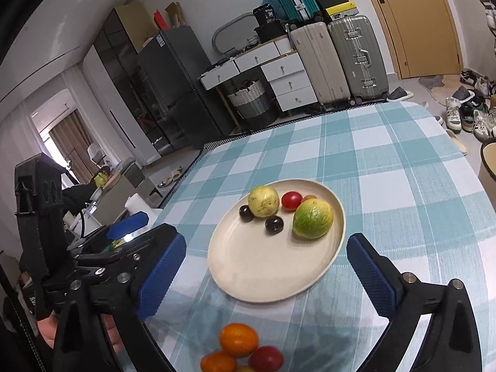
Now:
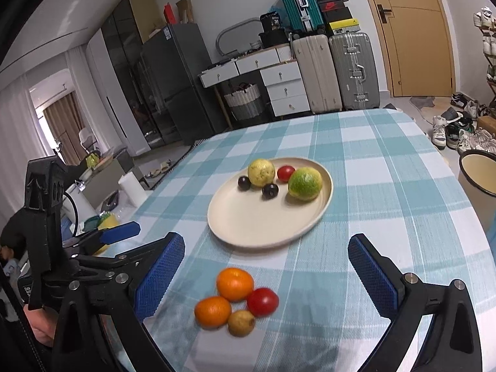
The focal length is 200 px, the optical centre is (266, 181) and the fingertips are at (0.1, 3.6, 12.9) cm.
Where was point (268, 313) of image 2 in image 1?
[273, 370]
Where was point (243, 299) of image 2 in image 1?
[248, 354]
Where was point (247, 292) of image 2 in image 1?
[252, 348]
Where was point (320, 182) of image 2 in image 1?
[331, 216]
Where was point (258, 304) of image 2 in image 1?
[262, 363]
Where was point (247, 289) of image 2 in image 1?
[252, 346]
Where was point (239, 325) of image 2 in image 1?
out of view
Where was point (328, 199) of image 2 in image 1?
[341, 239]
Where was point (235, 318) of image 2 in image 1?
out of view
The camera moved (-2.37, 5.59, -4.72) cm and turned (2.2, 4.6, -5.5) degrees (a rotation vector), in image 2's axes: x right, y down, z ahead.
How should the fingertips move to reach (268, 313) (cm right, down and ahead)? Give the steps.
Match in image 1: (273, 370)
Lens distortion: too large to triangulate
Estimated depth ≈ 16.2 cm
Right of the camera ≈ 0.2 cm
Down from the camera ≈ 12.7 cm
From the fingertips = (right, down, depth) - fingertips = (0.2, 12.7, 16.2) - (0.1, 3.6, 12.9) = (0.1, 9.1, 3.3) cm
Is that point where the fingertips would close? no
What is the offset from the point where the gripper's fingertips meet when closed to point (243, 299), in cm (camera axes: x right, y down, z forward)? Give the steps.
Match in image 1: (248, 354)
Lens distortion: too large to triangulate
Estimated depth ≈ 18.3 cm
Right of the camera ≈ -2.4 cm
Down from the camera ≈ 12.4 cm
From the fingertips = (right, down, depth) - fingertips = (-2.4, 12.4, 18.3) - (0.1, 3.6, 12.9) = (-2.5, 8.8, 5.4) cm
Is that point where the fingertips would close? no
